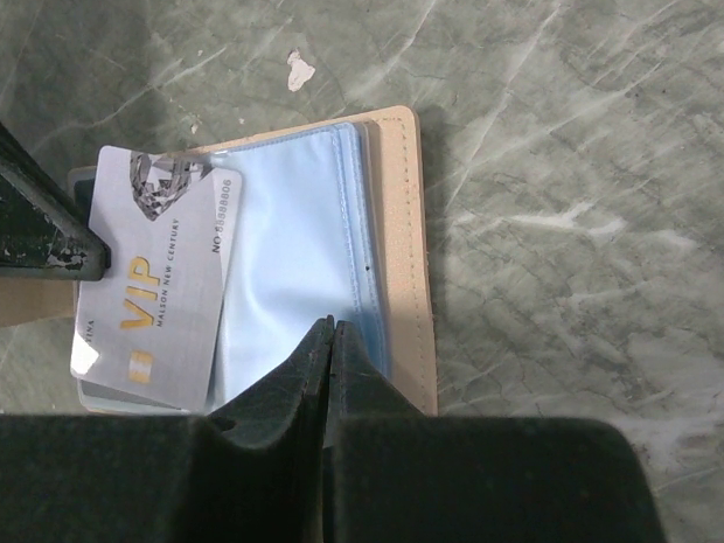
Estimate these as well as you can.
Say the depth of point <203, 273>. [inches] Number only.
6.8

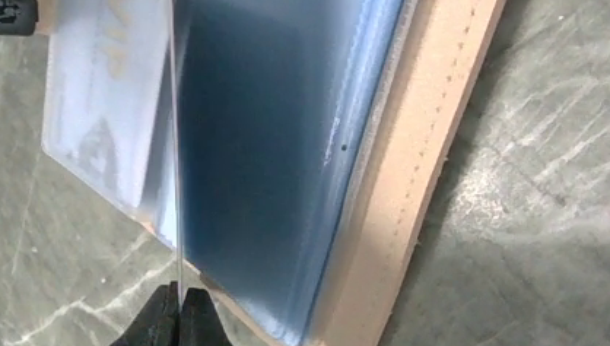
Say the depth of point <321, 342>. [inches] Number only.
5.9

